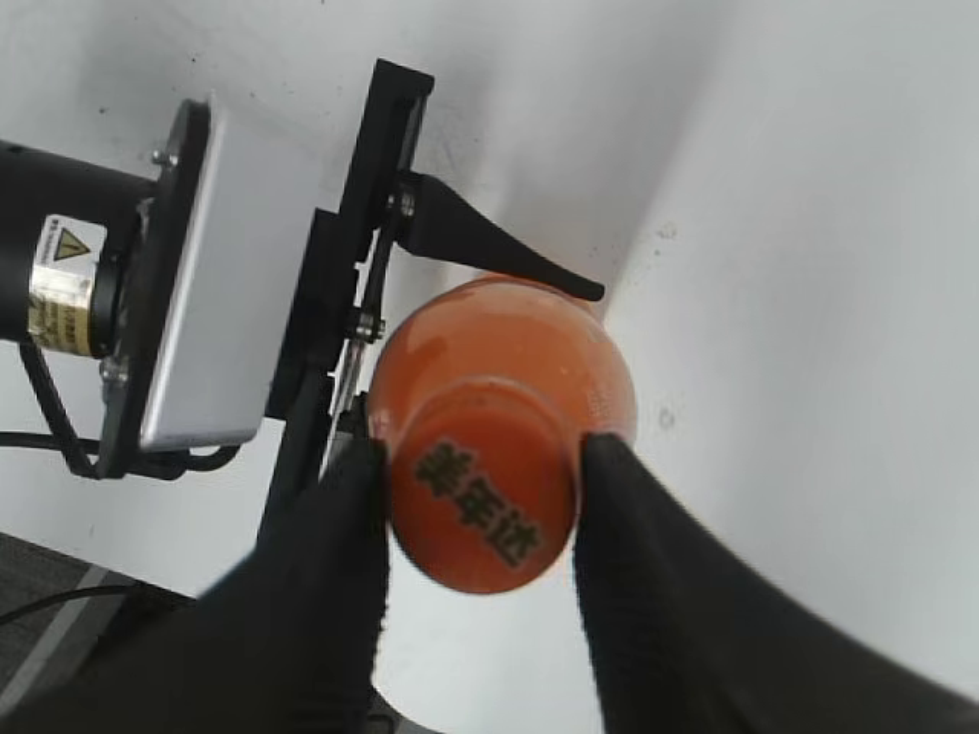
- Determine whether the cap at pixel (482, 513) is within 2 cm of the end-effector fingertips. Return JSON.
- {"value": true}
